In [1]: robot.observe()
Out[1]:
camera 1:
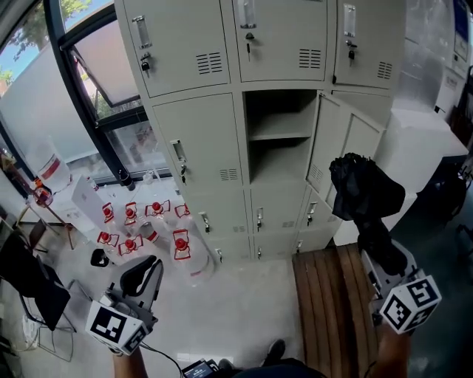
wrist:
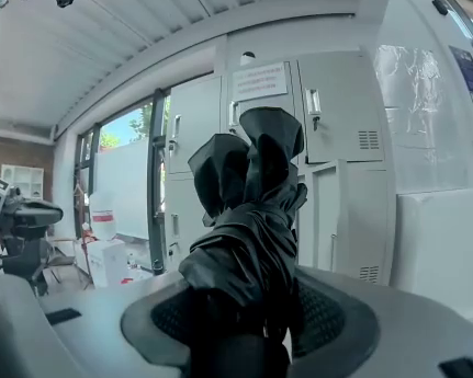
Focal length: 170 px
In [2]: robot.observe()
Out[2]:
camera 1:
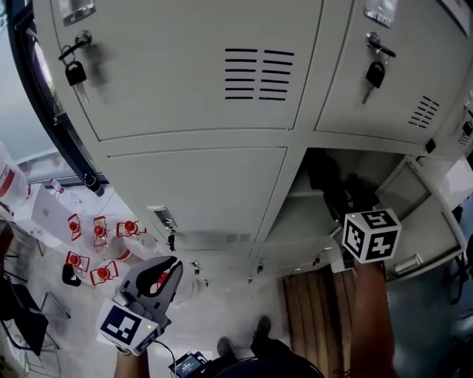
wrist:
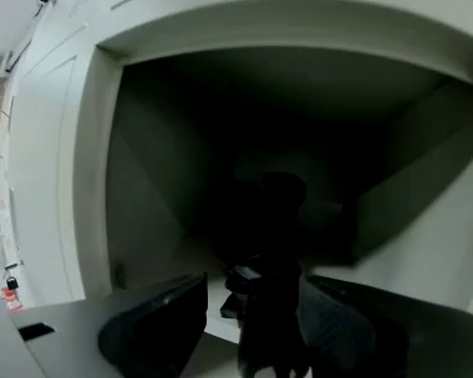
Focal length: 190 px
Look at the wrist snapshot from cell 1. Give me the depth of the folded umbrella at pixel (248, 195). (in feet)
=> 0.4ft.
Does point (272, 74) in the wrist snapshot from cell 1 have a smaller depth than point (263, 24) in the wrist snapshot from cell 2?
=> No.
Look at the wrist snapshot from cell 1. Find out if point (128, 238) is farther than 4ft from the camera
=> Yes.
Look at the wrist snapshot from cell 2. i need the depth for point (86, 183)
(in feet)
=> 0.4ft.
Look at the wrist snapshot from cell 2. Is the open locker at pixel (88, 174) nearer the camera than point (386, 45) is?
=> No.
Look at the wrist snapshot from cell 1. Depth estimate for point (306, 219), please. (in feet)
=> 1.6ft.
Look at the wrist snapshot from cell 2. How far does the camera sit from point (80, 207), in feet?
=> 0.4ft.
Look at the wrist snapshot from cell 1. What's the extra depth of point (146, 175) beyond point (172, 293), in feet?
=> 6.2ft.
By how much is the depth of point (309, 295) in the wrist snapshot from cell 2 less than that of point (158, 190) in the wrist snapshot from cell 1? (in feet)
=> 6.0ft.
